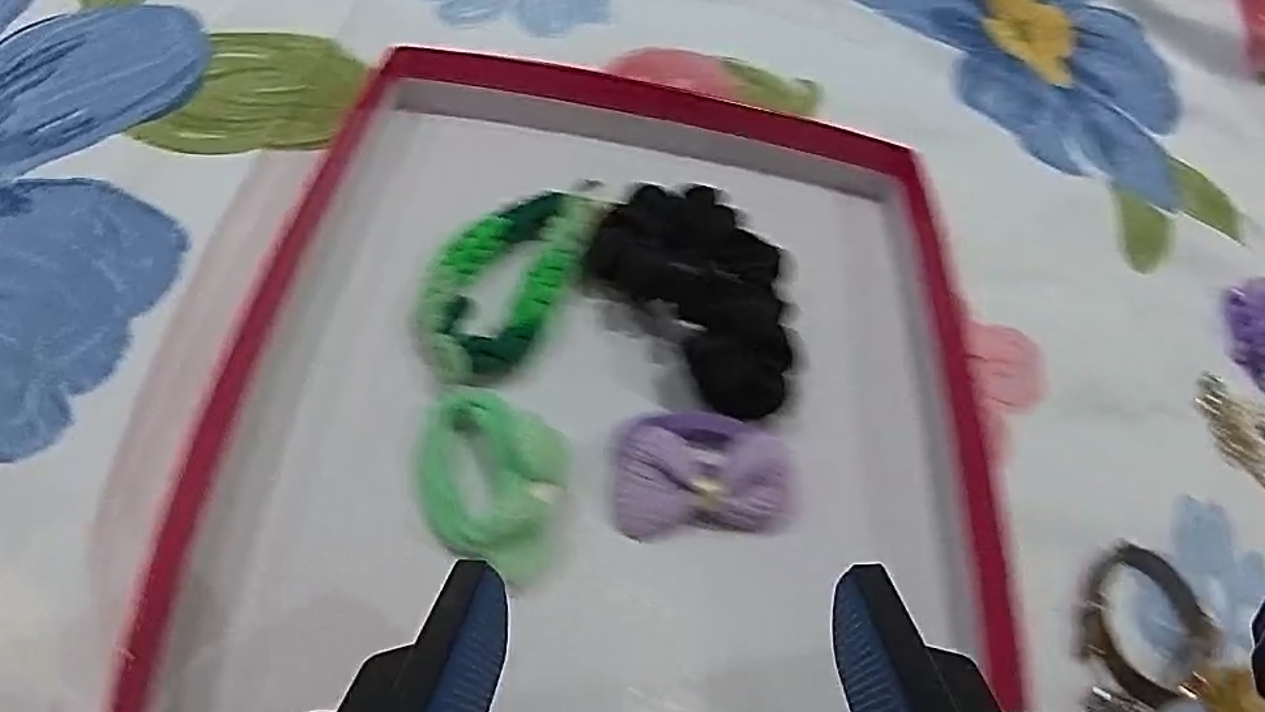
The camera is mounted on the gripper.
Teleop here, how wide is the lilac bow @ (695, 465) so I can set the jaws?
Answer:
1.3in
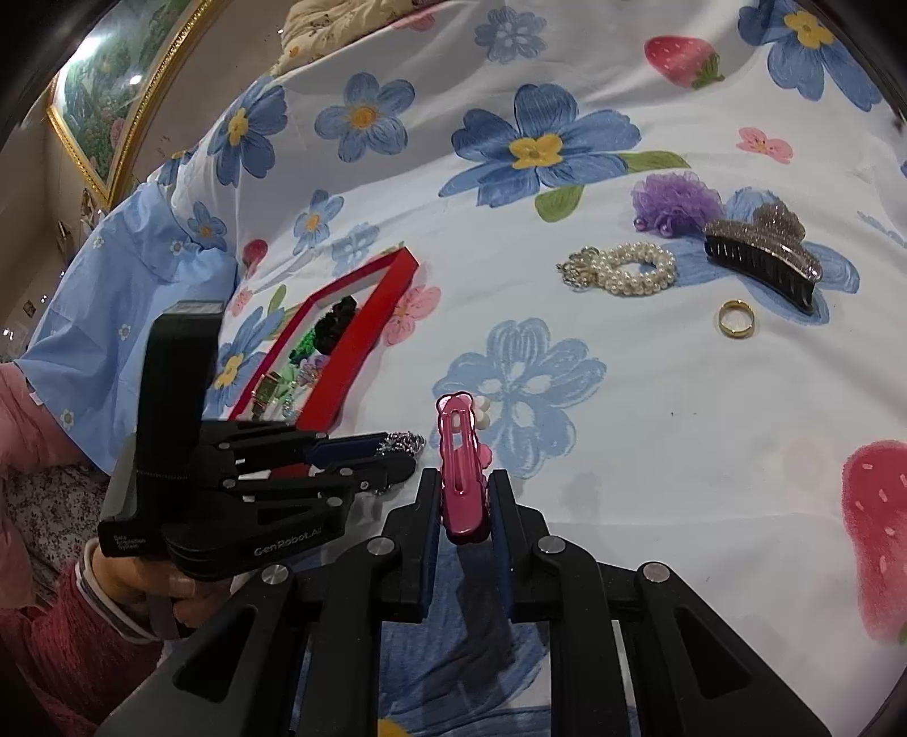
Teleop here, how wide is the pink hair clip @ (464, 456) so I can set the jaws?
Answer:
0.7in
